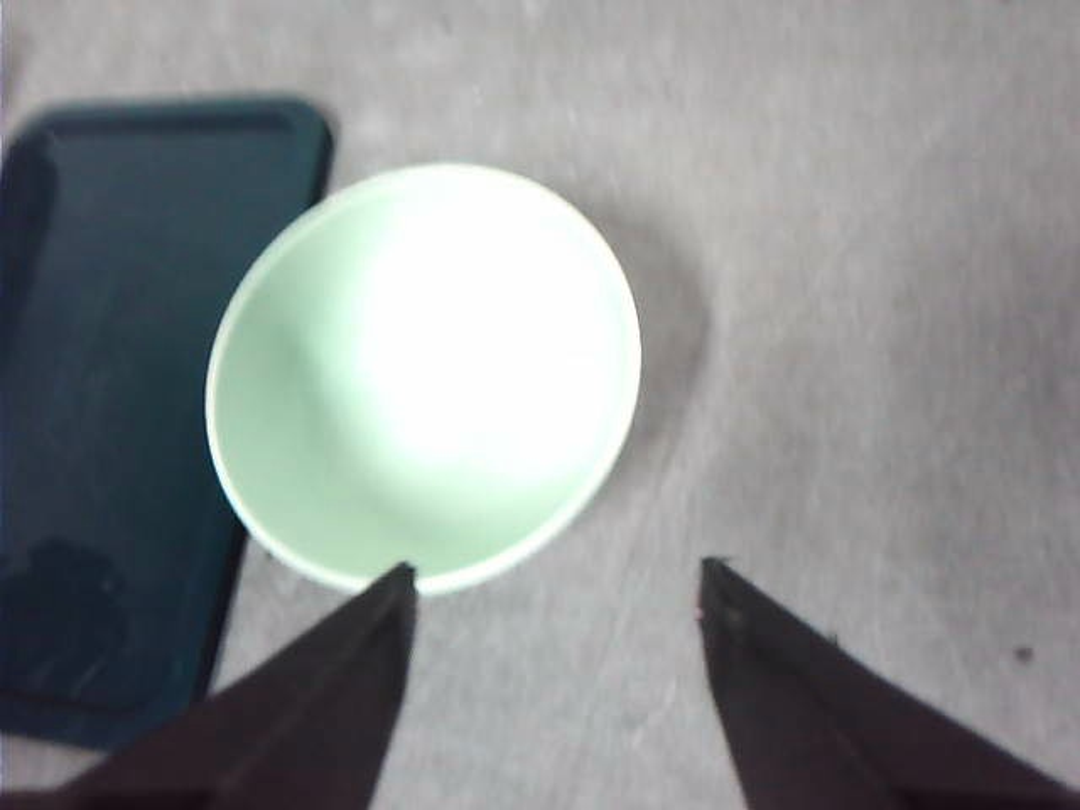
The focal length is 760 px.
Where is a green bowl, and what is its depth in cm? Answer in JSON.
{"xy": [426, 361], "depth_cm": 29.5}
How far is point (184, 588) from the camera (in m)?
0.278
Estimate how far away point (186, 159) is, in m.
0.339
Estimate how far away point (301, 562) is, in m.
0.222
